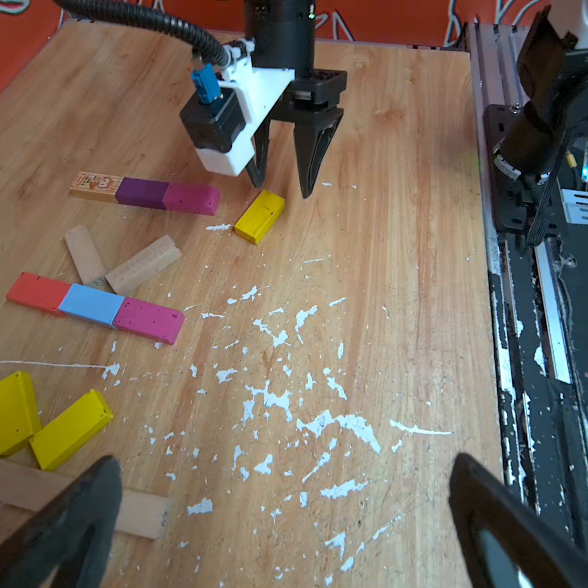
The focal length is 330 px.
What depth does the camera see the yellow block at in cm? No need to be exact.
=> Around 28 centimeters.
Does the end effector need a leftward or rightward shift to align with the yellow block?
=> Left, as far as I can tell.
